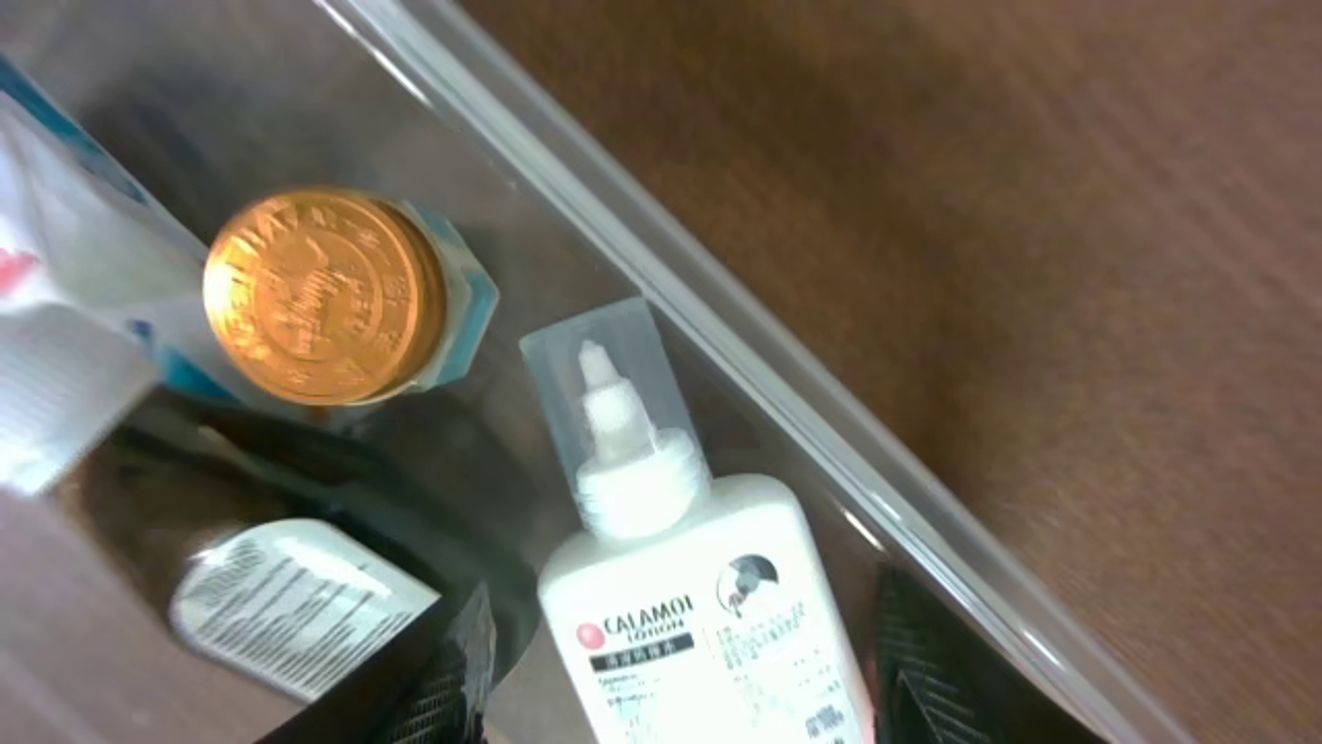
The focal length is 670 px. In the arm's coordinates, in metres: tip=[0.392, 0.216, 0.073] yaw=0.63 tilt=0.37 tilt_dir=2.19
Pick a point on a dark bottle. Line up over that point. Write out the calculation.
Dark bottle: at (300, 600)
Where the gripper would land: (654, 526)
Offset right in the image ≈ -0.066 m
Offset up in the image ≈ -0.010 m
Image right, in the arm's axes = (cos(yaw), sin(yaw)) = (cos(0.63), sin(0.63)) = (0.808, 0.589)
Image up, in the arm's axes = (-sin(yaw), cos(yaw)) = (-0.589, 0.808)
Move = offset right * image right + offset up * image up = -0.066 * (0.808, 0.589) + (-0.010) * (-0.589, 0.808) = (-0.047, -0.047) m
Target = tip + move = (0.392, 0.216) + (-0.047, -0.047) = (0.345, 0.169) m
Distance to move = sqrt((-0.047)^2 + (-0.047)^2) = 0.066 m
Lined up before the move (within 0.02 m)? 0.066 >= 0.02, so no
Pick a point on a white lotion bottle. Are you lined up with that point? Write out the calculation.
White lotion bottle: at (693, 590)
Where the gripper would land: (654, 526)
Offset right in the image ≈ 0.008 m
Offset up in the image ≈ -0.013 m
Image right, in the arm's axes = (cos(yaw), sin(yaw)) = (cos(0.63), sin(0.63)) = (0.808, 0.589)
Image up, in the arm's axes = (-sin(yaw), cos(yaw)) = (-0.589, 0.808)
Move = offset right * image right + offset up * image up = 0.008 * (0.808, 0.589) + (-0.013) * (-0.589, 0.808) = (0.014, -0.006) m
Target = tip + move = (0.392, 0.216) + (0.014, -0.006) = (0.406, 0.210) m
Distance to move = sqrt(0.014^2 + (-0.006)^2) = 0.015 m
Lined up (within 0.02 m)? 0.015 < 0.02, so yes
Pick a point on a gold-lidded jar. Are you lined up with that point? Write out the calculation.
Gold-lidded jar: at (323, 296)
Where the gripper would land: (654, 526)
Offset right in the image ≈ -0.059 m
Offset up in the image ≈ 0.047 m
Image right, in the arm's axes = (cos(yaw), sin(yaw)) = (cos(0.63), sin(0.63)) = (0.808, 0.589)
Image up, in the arm's axes = (-sin(yaw), cos(yaw)) = (-0.589, 0.808)
Move = offset right * image right + offset up * image up = -0.059 * (0.808, 0.589) + 0.047 * (-0.589, 0.808) = (-0.075, 0.003) m
Target = tip + move = (0.392, 0.216) + (-0.075, 0.003) = (0.317, 0.219) m
Distance to move = sqrt((-0.075)^2 + 0.003^2) = 0.075 m
Lined up (within 0.02 m)? 0.075 >= 0.02, so no
